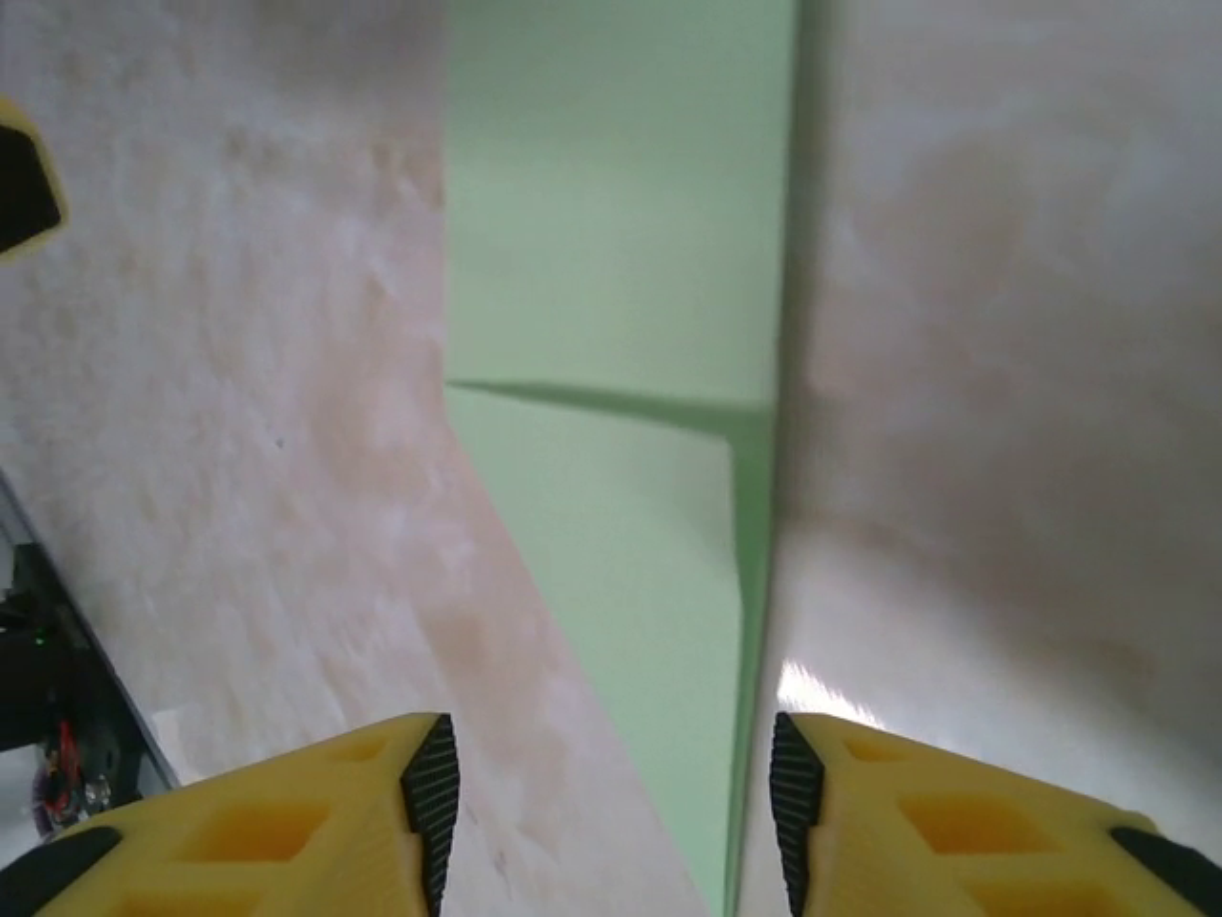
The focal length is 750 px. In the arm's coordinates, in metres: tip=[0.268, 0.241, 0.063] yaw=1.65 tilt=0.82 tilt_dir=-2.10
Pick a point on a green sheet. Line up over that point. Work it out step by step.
Green sheet: pixel (617, 128)
Going straight down, the gripper lands at: (807, 662)
Offset right in the picture ≈ -0.041 m
Offset up in the picture ≈ 0.105 m
Picture right, in the arm's axes = (cos(yaw), sin(yaw)) = (cos(1.65), sin(1.65)) = (-0.079, 0.997)
Picture up, in the arm's axes = (-sin(yaw), cos(yaw)) = (-0.997, -0.079)
Move = offset right × picture right + offset up × picture up = -0.041 × (-0.079, 0.997) + 0.105 × (-0.997, -0.079) = (-0.101, -0.049) m
Target = tip + move = (0.268, 0.241) + (-0.101, -0.049) = (0.167, 0.192) m
Length of the move = √((-0.101)² + (-0.049)²) = 0.112 m
Lined up before the move (within 0.02 m)? 0.112 ≥ 0.02, so no
